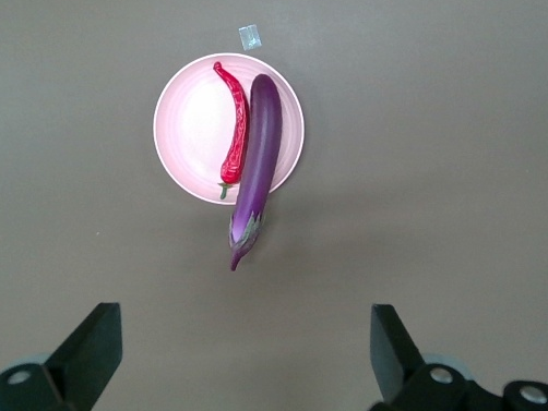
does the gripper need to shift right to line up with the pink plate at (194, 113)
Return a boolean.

false

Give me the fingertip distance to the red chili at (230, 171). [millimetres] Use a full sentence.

The separation between the fingertips and the red chili at (230, 171) measures 393 mm.

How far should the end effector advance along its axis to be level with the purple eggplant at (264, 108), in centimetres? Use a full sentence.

Along where the gripper points, the separation between its tips and the purple eggplant at (264, 108) is 35.8 cm.

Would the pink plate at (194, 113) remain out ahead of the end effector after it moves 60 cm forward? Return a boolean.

false

